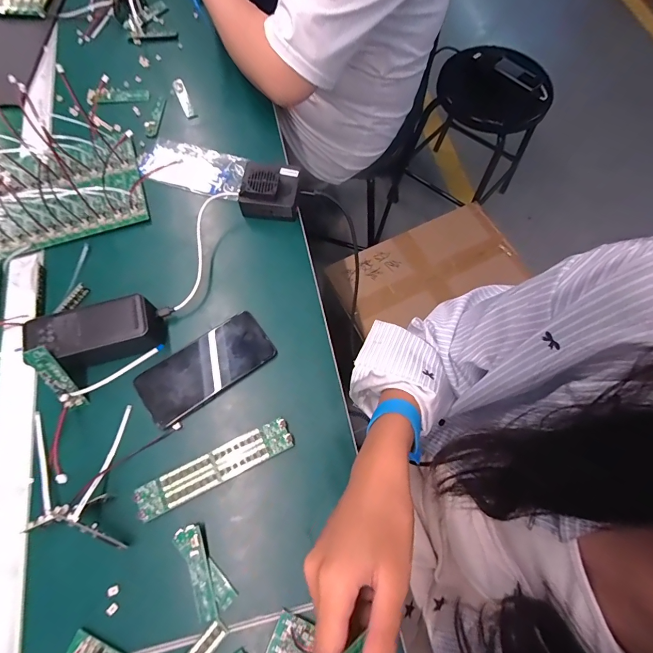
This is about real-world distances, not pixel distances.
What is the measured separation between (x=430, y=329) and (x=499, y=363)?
0.085m

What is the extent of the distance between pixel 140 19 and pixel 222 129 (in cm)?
26.3

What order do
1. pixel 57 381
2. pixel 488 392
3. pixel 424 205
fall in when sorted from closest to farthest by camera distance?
pixel 488 392
pixel 57 381
pixel 424 205

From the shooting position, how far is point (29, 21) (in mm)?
620

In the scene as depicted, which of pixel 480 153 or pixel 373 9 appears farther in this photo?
pixel 480 153

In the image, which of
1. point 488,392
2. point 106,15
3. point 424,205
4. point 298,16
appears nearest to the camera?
point 488,392

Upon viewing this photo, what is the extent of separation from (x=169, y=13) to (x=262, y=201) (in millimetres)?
470

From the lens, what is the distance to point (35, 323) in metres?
0.391

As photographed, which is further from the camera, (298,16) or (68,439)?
(298,16)

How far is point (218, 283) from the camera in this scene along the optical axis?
0.491 metres

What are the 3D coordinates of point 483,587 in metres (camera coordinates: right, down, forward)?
(0.186, 0.307, 0.420)

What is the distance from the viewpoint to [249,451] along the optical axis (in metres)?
0.390

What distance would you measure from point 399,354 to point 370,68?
1.785ft

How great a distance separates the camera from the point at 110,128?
1.807 ft

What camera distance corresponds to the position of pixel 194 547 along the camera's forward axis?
35.0 cm

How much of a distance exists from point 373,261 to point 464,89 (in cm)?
51.2

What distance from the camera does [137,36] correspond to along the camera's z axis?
61.2cm

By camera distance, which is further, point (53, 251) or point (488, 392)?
point (53, 251)

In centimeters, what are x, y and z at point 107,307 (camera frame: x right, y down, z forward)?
(-24.2, -2.1, 39.6)

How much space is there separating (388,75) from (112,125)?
467 mm

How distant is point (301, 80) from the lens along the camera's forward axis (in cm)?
48.7

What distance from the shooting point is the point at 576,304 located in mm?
213

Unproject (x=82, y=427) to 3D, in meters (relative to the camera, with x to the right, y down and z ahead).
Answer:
(-0.272, 0.112, 0.401)
